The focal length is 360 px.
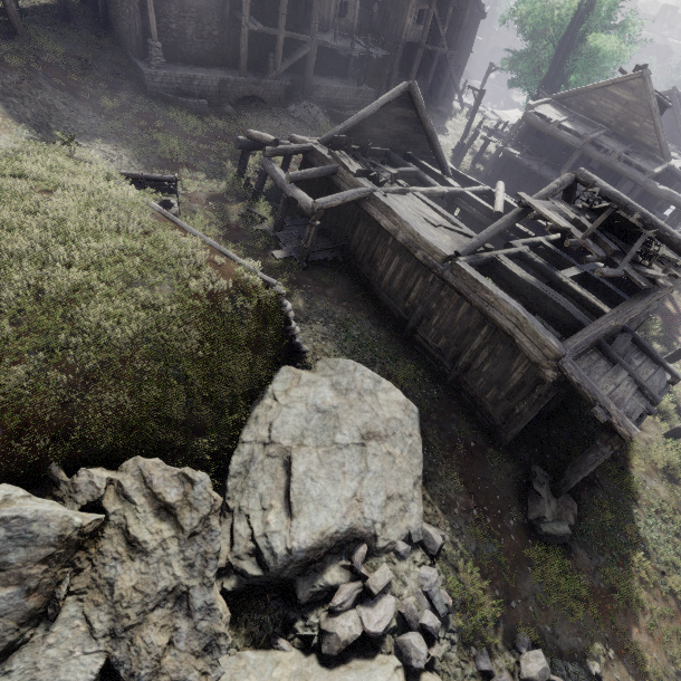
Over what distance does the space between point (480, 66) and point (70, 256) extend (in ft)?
269

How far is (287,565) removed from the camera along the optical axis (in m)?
7.26

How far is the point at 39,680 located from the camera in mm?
5032

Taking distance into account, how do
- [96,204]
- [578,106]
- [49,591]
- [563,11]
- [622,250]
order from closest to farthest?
1. [49,591]
2. [96,204]
3. [622,250]
4. [578,106]
5. [563,11]

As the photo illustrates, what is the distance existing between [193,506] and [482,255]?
453 inches

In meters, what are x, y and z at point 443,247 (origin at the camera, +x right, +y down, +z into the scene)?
(3.58, -3.24, 12.26)

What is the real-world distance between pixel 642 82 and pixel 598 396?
23223mm

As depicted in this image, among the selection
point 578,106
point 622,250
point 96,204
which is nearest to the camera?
point 96,204

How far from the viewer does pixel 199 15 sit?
20.3 metres

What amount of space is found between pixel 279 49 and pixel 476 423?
80.1ft

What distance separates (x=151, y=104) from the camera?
63.1 ft

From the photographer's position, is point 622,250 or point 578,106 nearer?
point 622,250

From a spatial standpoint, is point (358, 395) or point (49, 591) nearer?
point (49, 591)

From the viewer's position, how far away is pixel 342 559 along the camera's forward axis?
782cm

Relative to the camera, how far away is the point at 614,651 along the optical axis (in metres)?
8.71

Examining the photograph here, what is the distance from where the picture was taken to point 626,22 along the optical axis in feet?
93.5

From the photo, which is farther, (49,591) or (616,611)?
(616,611)

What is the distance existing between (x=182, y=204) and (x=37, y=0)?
2007cm

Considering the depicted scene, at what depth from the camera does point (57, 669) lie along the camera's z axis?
515cm

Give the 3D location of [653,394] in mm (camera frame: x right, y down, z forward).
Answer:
(8915, 1533, 10047)

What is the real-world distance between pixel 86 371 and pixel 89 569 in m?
3.28

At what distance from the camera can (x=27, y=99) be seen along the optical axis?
1550 centimetres

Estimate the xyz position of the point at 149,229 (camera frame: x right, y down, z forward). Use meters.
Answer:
(-4.78, -2.78, 8.96)
